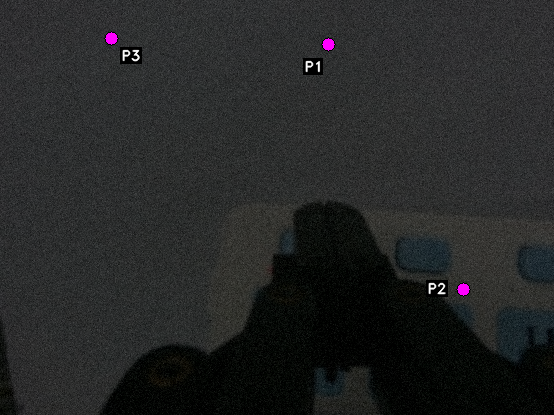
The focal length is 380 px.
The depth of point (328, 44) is nineteen centimetres.
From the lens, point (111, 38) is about twenty-one centimetres away.
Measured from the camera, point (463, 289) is thirteen centimetres away.
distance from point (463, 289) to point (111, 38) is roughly twenty-one centimetres
